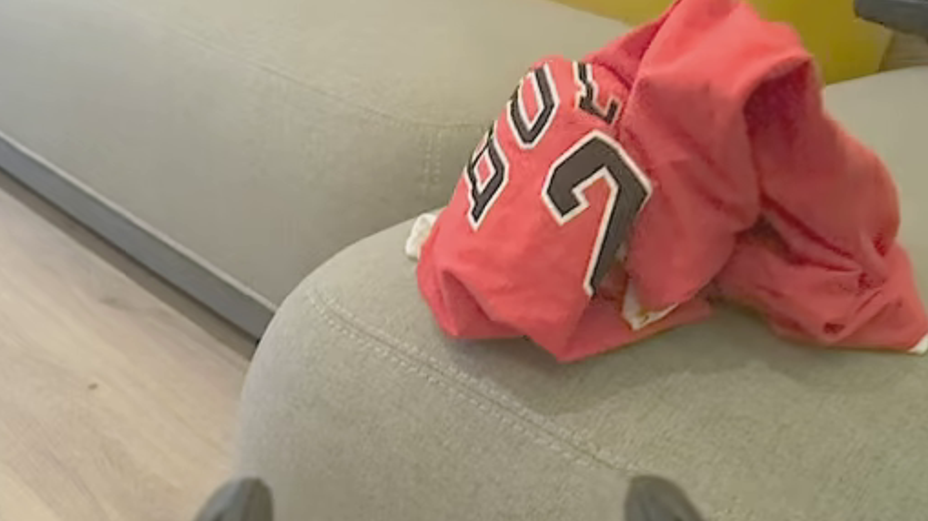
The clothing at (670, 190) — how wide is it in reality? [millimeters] 182 mm
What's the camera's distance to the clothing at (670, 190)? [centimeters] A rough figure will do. 37 cm
